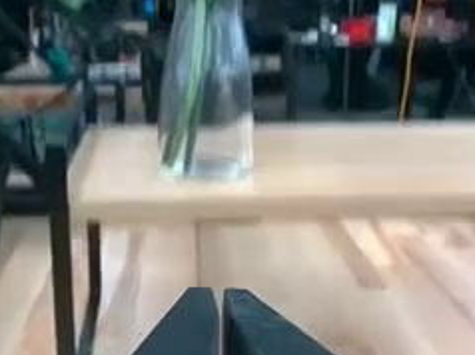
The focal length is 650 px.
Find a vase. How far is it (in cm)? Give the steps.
Location: (206, 82)
Edge pixels: (168, 45), (246, 45)
Apparent span = 246 - 168 = 78 px
Actual span ≈ 4.4 cm
Distance = focal length × actual span / apparent span = 650 × 4.4 / 78 = 36.7 cm
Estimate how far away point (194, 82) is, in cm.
36.5
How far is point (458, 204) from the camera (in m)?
0.35
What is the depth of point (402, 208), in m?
0.34
